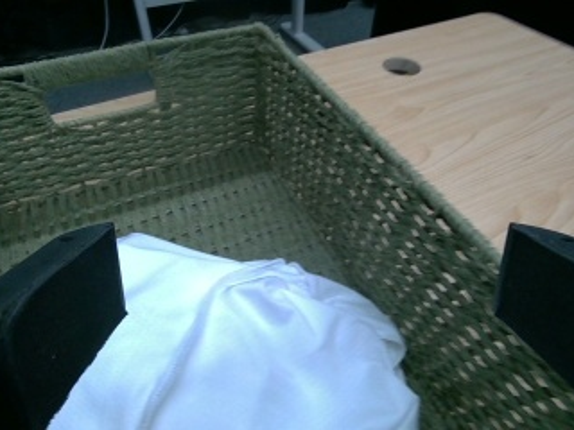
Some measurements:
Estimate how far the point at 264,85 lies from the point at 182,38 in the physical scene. 7.4 centimeters
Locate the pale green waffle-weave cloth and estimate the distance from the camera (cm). no pale green waffle-weave cloth in this image
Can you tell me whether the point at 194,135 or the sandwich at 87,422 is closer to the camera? not in frame
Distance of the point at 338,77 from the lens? 49.1 centimeters
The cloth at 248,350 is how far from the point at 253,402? 2.5 centimeters
